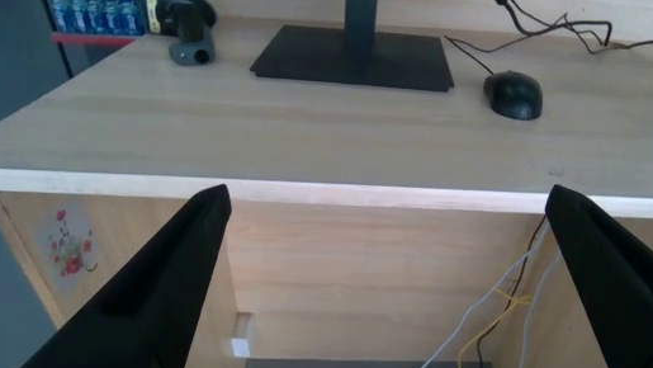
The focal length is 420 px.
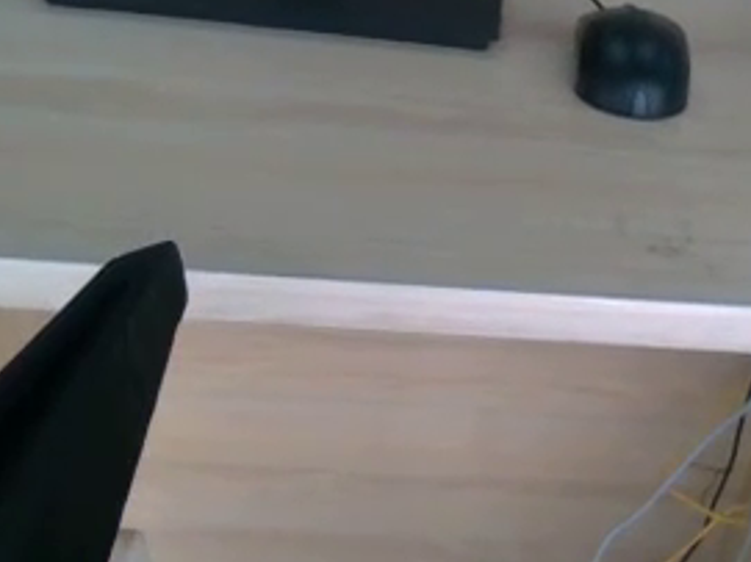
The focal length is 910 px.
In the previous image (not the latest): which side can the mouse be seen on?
Right.
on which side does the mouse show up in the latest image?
Right.
